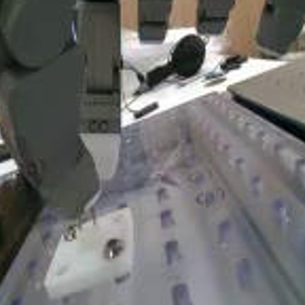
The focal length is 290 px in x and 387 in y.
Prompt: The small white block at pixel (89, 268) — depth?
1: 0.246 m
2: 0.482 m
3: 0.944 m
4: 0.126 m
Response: 4

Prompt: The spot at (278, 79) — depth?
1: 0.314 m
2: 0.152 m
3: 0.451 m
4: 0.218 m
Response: 1

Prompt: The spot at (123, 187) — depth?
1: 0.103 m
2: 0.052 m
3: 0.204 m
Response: 3

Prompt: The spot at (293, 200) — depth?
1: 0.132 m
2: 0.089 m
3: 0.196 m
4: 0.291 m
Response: 1

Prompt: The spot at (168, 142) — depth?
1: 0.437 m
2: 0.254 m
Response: 2

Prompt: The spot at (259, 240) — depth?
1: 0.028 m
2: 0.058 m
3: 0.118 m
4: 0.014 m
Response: 3

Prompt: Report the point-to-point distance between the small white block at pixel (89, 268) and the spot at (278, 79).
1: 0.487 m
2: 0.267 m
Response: 2

